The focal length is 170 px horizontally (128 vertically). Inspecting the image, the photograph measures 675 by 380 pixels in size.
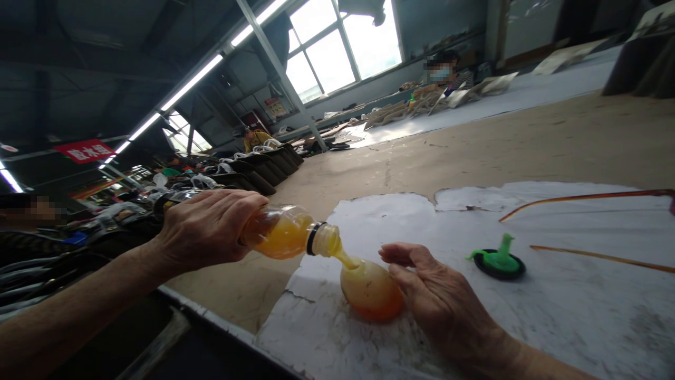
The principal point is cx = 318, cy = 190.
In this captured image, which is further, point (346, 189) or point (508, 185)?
point (346, 189)

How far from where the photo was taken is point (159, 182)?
2526 mm

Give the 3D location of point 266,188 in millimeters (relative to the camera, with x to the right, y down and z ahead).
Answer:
(-219, -9, 707)

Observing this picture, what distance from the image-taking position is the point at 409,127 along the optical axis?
3.068ft

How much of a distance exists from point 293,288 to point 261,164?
2.123 ft

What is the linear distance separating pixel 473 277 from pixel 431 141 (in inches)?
23.68

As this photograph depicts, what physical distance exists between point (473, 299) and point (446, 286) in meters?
0.027

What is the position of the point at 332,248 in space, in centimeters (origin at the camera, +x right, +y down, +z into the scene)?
(1.2, 7.4, 16.3)

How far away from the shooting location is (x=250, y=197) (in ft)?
0.542

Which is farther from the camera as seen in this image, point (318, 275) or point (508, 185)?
point (508, 185)

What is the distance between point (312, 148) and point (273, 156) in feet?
1.188

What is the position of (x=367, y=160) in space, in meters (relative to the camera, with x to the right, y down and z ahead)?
(0.190, -0.154, 0.662)

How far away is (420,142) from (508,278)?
619 millimetres

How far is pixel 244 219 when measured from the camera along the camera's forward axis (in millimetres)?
154

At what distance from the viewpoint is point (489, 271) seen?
0.627 feet

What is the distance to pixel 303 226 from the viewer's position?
15.7 centimetres

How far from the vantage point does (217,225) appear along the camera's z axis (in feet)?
0.467

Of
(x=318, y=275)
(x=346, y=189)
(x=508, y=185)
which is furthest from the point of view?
(x=346, y=189)

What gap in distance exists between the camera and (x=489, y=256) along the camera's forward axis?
0.637 feet

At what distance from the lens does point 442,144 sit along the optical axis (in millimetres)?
557

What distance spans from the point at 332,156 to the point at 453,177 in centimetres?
58.1

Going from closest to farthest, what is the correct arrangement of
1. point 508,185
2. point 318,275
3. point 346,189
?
point 318,275, point 508,185, point 346,189
